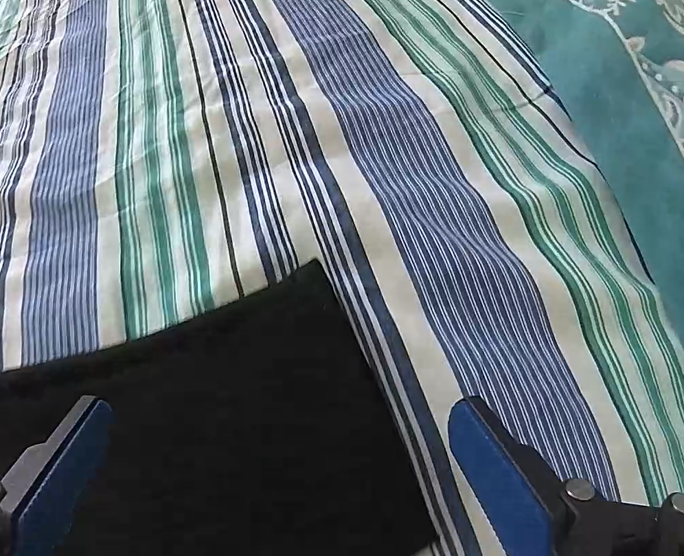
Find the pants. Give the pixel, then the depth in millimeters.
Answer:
(204,427), 160 millimeters

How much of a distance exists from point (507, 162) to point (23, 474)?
238 mm

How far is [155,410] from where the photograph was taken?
6.41 inches

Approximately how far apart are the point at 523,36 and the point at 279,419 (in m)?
0.283

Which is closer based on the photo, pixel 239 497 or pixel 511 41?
pixel 239 497

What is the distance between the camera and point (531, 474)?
0.077 m

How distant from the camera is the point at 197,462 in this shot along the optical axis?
0.154m

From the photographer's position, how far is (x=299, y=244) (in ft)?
0.647

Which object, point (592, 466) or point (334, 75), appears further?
point (334, 75)

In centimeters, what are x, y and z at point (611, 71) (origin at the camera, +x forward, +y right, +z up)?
(18.0, 15.5, 11.3)

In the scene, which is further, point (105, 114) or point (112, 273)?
point (105, 114)

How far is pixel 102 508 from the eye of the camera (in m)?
0.143

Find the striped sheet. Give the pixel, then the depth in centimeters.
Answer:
[135,118], 24.3 centimeters

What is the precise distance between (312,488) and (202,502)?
0.149ft

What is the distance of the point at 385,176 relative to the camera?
21.1cm

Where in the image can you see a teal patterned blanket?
(671,97)

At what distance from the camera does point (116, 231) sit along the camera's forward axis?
8.12 inches

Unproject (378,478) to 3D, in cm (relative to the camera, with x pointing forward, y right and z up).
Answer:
(15.2, 1.6, -7.8)

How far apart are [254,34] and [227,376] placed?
24.6 cm

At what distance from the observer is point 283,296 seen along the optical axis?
0.602 feet
